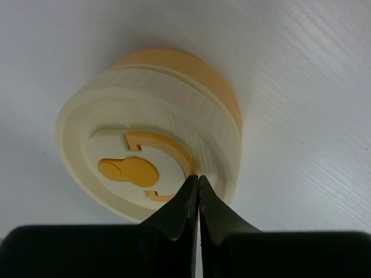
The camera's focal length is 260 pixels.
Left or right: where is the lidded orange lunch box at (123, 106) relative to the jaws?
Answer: left
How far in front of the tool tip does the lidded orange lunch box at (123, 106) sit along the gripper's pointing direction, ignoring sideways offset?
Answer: roughly 20 millimeters
